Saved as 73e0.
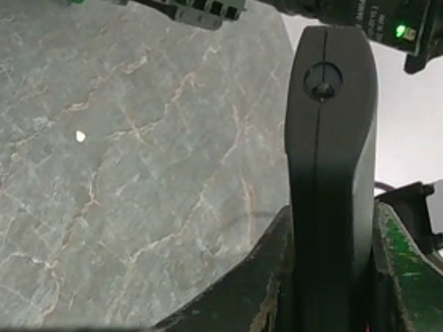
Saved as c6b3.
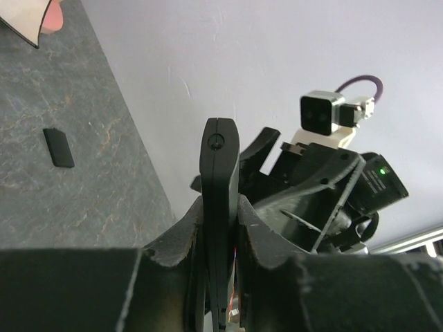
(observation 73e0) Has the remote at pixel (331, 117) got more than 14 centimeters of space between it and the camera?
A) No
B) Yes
A
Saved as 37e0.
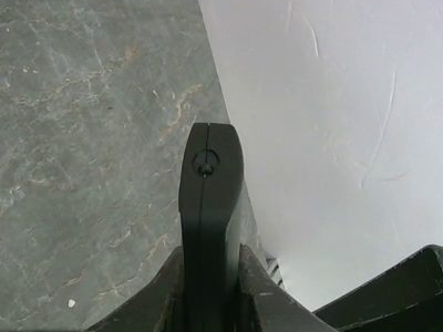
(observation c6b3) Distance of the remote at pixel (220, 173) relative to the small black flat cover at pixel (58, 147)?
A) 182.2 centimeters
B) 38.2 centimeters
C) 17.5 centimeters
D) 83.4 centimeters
B
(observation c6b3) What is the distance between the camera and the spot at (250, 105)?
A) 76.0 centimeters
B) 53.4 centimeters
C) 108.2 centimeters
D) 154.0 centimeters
A
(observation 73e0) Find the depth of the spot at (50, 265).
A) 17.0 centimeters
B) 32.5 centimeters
B
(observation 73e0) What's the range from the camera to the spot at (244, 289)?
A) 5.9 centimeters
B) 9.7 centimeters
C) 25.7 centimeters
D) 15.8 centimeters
B
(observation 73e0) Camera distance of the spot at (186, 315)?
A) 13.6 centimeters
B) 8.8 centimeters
B
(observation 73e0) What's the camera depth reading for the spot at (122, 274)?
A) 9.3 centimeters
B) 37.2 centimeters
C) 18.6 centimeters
B
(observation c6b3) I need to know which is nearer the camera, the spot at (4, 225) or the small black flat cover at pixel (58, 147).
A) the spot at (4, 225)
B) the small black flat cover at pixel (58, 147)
A
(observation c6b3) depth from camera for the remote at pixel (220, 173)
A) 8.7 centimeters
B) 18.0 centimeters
A
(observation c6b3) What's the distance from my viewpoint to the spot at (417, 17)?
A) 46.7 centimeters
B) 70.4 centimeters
B
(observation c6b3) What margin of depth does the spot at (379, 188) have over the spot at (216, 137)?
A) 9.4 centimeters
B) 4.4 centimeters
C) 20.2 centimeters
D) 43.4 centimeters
C
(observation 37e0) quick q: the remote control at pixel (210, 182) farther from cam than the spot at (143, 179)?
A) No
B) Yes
A
